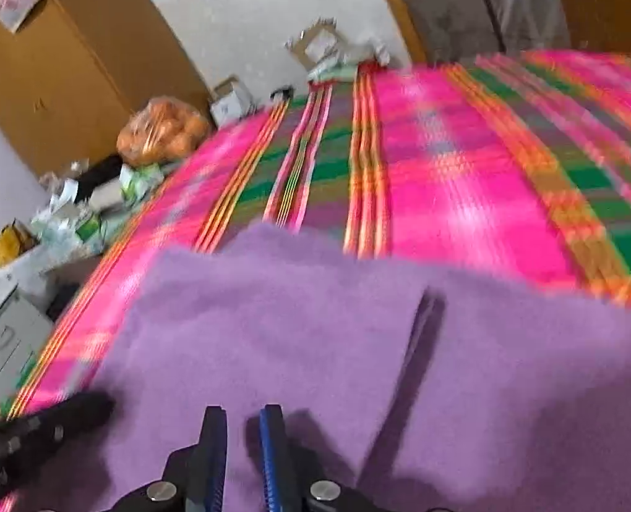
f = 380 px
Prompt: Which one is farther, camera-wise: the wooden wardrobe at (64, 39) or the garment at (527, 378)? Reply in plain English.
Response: Of the pair the wooden wardrobe at (64, 39) and the garment at (527, 378), the one farther out is the wooden wardrobe.

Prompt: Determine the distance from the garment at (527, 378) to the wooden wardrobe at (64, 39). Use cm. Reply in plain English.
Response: Between the garment at (527, 378) and the wooden wardrobe at (64, 39), the distance is 160.5cm.

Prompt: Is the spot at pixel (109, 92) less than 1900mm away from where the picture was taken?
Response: yes

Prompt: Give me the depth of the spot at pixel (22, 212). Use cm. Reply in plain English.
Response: In this image, the depth of the spot at pixel (22, 212) is roughly 148.6cm.

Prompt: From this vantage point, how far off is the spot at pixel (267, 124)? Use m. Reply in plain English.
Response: From the viewpoint of this photo, the spot at pixel (267, 124) is 0.542m away.

